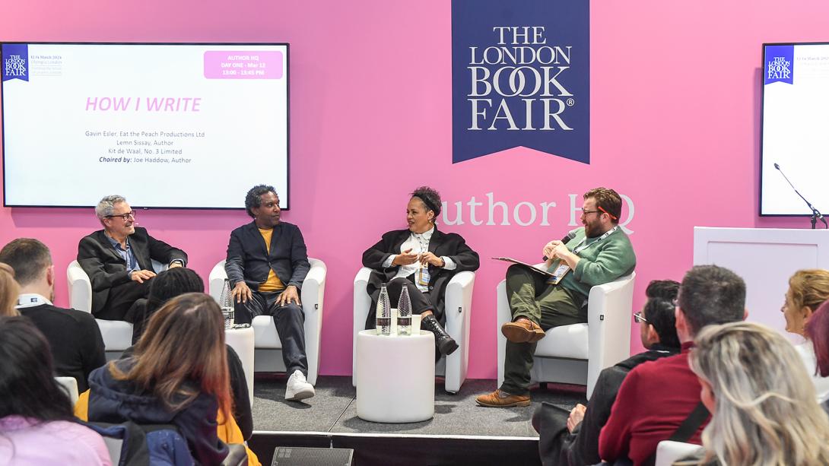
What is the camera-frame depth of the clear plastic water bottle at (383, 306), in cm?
449.2
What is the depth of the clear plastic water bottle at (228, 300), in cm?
480.9
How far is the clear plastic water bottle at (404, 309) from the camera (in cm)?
455.1
